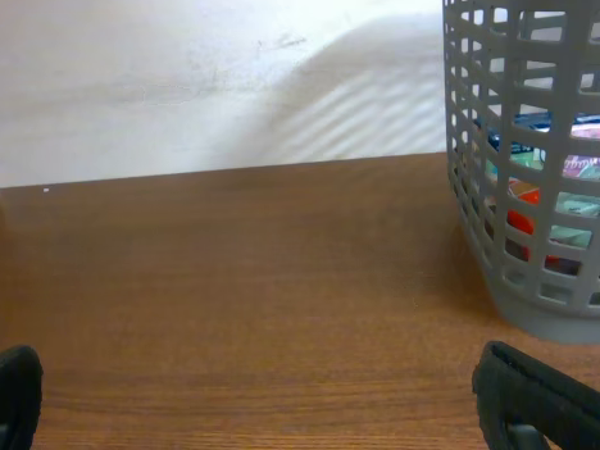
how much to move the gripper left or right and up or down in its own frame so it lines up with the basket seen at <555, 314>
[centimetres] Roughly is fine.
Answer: The gripper should go 20 cm to the right and 11 cm down.
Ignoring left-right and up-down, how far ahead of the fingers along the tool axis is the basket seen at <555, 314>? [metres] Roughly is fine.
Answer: Estimated 0.16 m.
